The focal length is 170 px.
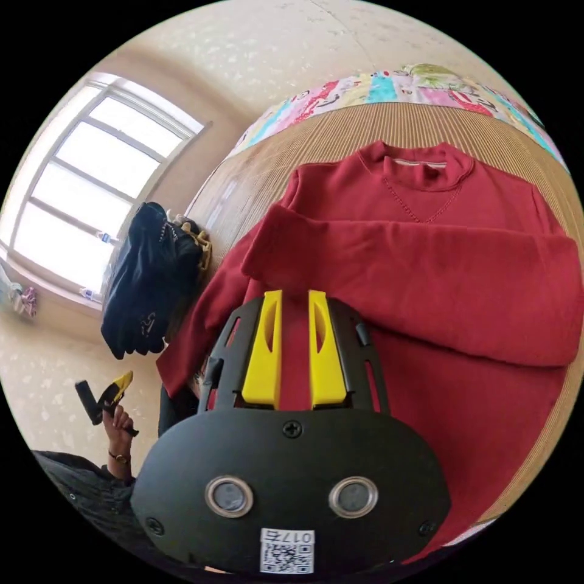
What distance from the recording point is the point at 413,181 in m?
0.220

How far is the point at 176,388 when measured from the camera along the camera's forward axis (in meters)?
0.364

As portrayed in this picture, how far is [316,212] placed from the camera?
1.013 ft

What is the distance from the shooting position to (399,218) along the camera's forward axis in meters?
0.224

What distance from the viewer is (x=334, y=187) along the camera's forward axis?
0.990 feet

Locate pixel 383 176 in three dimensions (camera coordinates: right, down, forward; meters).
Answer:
(0.183, -0.239, 0.255)

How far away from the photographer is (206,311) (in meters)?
0.376

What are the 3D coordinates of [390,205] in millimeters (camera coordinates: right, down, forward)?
(171, -158, 238)

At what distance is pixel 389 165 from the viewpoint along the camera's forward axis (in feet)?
0.811

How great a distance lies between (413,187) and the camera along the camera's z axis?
22.0 cm

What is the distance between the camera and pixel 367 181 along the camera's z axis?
0.270 m

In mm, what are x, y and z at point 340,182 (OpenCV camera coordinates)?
(103, -236, 295)
